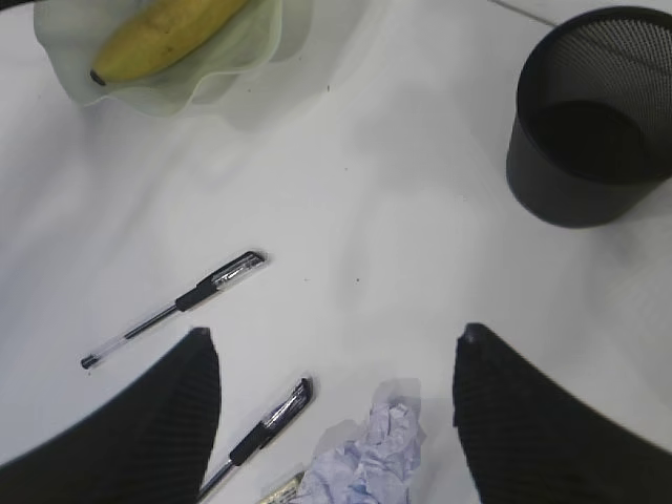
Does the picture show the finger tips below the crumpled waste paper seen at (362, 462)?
No.
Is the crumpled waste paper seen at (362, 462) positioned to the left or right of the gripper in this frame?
Right.
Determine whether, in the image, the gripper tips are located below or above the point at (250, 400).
Above.
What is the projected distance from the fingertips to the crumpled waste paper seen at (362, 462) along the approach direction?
9.6 cm.
